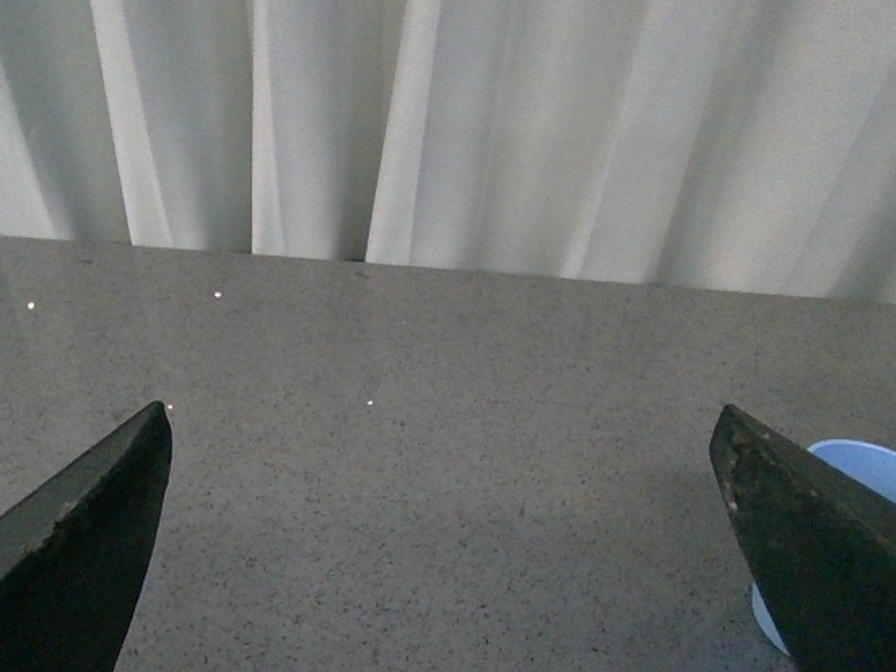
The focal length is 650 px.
In the gripper's forward direction, the gap from the tips to the blue cup @ (x=864, y=464) measures 16.1 cm.
Compared with the fingertips, the blue cup @ (x=864, y=464) sits off to the side by 24.0 cm right.
On the wrist cam picture, the blue cup @ (x=864, y=464) is away from where the fingers aim, vertically, by 17.0 cm down.
